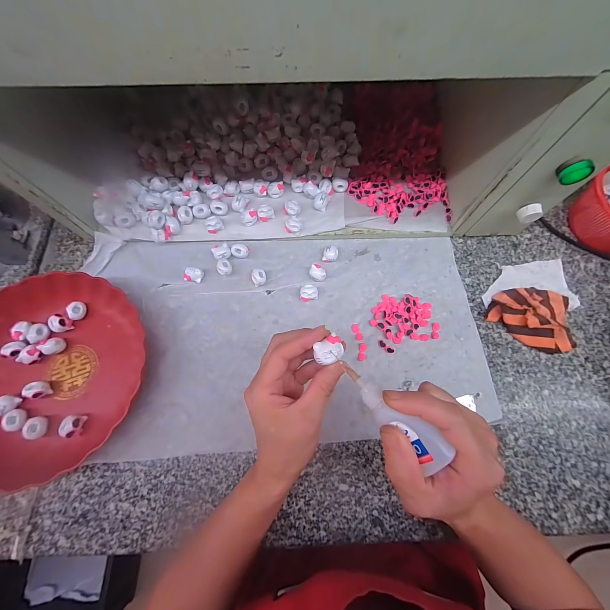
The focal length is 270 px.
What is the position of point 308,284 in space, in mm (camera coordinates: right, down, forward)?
(5, -30, 394)

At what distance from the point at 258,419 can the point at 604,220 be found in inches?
20.61

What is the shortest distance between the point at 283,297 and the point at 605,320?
46.9 cm

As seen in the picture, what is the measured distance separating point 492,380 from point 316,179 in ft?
1.276

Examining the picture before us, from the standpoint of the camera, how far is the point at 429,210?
0.416 m

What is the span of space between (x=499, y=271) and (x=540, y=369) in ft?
0.488

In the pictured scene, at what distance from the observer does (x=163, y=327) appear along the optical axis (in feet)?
1.242

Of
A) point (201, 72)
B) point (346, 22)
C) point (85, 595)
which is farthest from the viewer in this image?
point (85, 595)

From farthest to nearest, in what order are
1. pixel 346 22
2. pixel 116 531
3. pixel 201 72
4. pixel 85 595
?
pixel 85 595
pixel 116 531
pixel 201 72
pixel 346 22

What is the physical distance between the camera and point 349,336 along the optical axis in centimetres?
37.4

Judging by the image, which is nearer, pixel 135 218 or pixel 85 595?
pixel 135 218

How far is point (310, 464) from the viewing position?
0.326 m

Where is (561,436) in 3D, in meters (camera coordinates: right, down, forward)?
(0.326, 0.167, 0.337)

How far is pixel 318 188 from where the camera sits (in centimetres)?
41.4

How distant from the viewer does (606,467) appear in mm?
326

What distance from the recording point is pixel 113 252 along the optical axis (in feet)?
1.332

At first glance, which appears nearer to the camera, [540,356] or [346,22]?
[346,22]

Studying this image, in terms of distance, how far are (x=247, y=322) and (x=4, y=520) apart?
361mm

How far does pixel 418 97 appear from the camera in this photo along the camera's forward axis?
453mm

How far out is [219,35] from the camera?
0.177 meters

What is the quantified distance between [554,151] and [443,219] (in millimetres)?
148

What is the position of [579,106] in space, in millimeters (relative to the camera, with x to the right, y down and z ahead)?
(241, -174, 233)

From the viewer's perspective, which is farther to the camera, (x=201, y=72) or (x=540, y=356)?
(x=540, y=356)
